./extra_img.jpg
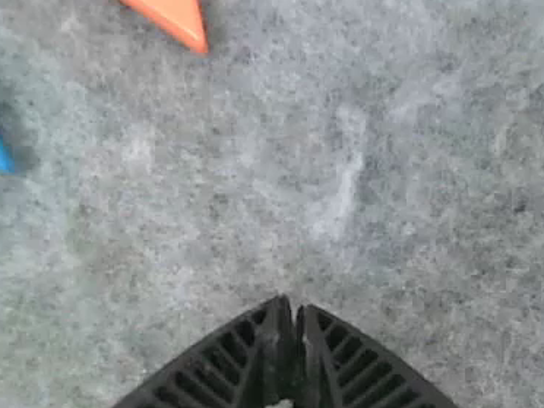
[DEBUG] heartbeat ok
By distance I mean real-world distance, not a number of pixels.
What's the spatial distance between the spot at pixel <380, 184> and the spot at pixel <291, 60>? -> Roughly 33 millimeters
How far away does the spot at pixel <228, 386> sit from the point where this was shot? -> Roughly 106 millimeters
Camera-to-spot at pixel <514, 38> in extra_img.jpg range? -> Roughly 153 millimeters
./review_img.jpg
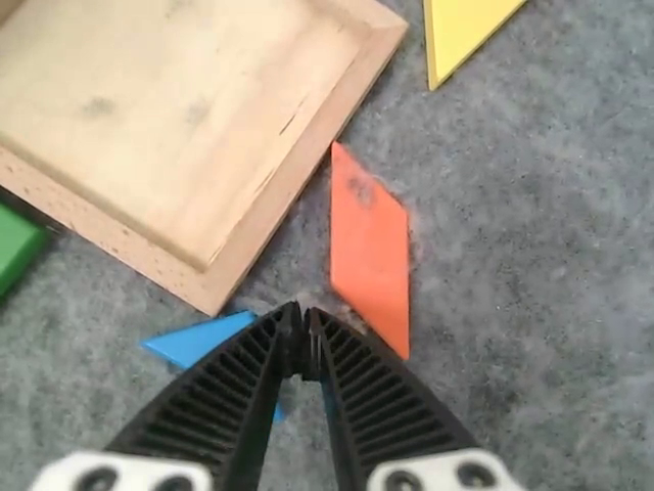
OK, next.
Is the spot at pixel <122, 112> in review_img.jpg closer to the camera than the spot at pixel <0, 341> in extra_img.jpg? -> No
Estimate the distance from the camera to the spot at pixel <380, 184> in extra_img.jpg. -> Roughly 144 millimeters
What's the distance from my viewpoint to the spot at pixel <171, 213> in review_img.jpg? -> Roughly 149 millimeters
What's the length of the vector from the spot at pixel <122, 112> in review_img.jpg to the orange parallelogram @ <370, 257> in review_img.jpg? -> Roughly 94 millimeters
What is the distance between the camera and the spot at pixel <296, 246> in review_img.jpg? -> Roughly 155 millimeters
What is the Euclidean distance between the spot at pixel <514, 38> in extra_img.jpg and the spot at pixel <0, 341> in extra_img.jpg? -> Roughly 128 millimeters
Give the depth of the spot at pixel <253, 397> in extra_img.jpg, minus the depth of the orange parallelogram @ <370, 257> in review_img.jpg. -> -38 millimeters
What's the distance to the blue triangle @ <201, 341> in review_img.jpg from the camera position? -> Roughly 139 millimeters
